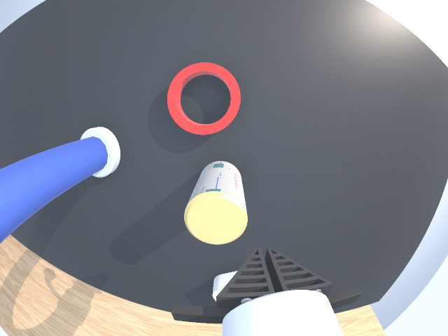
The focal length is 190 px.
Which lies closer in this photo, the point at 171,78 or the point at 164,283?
the point at 171,78

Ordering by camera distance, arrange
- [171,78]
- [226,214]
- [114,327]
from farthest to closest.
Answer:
[114,327]
[171,78]
[226,214]

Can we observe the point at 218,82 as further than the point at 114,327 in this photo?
No

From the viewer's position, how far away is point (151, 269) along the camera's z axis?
37.2 cm

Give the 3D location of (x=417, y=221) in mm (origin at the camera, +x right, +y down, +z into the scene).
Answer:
(565, 156, 324)

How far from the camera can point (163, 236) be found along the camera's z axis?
340 mm

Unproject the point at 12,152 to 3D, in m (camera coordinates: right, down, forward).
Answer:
(-0.634, -0.045, 0.302)

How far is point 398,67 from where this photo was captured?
22.3 cm

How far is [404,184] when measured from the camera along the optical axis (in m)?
0.293

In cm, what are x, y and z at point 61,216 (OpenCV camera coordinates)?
(-41.7, 12.5, 34.7)

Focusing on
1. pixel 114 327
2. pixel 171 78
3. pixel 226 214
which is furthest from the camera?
pixel 114 327

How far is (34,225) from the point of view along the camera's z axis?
0.372 meters

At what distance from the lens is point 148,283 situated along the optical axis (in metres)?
0.390

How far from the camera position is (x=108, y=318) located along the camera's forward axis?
38.2 centimetres

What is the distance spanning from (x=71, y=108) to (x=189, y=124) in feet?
0.845

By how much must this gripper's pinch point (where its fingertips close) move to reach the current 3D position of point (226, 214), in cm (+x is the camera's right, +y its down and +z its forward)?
(-2.5, -1.6, 5.8)

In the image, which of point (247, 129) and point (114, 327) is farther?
point (114, 327)

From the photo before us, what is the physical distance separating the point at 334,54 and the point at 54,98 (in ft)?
1.769

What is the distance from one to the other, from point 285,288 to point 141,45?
1.141 ft

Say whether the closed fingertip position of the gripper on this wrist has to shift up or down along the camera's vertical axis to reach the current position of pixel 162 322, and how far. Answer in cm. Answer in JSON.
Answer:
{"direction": "down", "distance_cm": 42.8}

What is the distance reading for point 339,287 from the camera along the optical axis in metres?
0.387

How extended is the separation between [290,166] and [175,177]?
0.620 feet

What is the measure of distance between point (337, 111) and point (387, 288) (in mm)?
718

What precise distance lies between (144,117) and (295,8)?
0.310 metres

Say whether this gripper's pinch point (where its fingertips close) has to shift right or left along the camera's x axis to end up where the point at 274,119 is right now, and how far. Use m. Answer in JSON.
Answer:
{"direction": "right", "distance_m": 0.048}

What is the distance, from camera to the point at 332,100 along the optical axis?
257 mm

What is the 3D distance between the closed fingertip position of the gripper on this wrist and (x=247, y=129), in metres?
0.194
